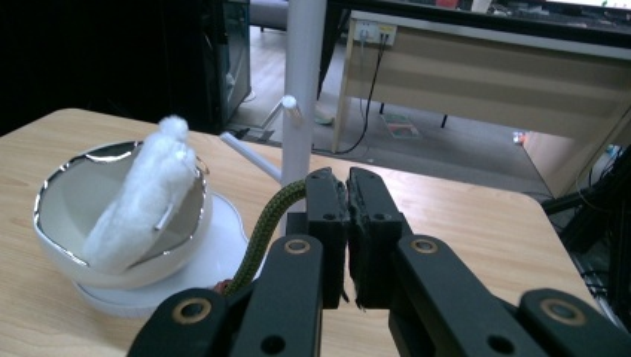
Query: If the goal is to get the white bowl at (79,189) farther from the photo's vertical midline, should I tap its right or left side?
Result: right
Query: Is the white fluffy toy closer to the right or left edge of the photo?
Result: left
Query: Between the white bowl at (79,189) and the image centre, which has the smaller pixel x-coordinate, the object or the centre?
Result: the object
